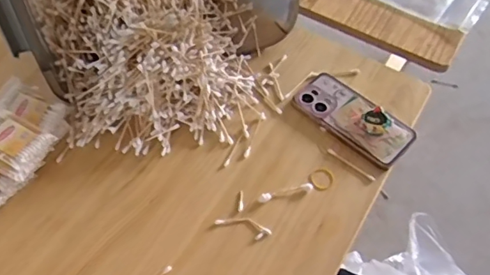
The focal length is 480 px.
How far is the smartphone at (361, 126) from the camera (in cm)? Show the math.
Edges: (302, 83), (404, 153)
Actual size across the line of sight ≈ 16.7 cm
Apparent size = √((404 − 302)² + (153 − 83)²) = 124 px
Distance from the camera = focal length × actual size ÷ apparent size = 480 × 16.7 ÷ 124 = 64.6 cm
